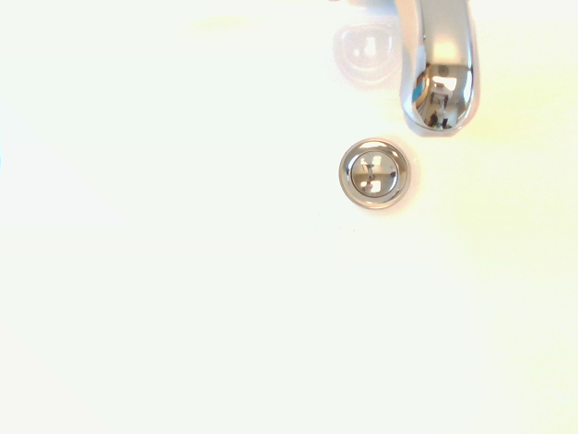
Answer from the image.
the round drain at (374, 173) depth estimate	360 mm
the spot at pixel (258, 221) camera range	365 mm
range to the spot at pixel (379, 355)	355 mm
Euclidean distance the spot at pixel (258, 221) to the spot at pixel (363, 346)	104 mm
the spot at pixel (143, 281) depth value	367 mm
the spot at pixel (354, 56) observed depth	372 mm
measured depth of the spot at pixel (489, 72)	363 mm
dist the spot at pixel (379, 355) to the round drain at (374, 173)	116 mm
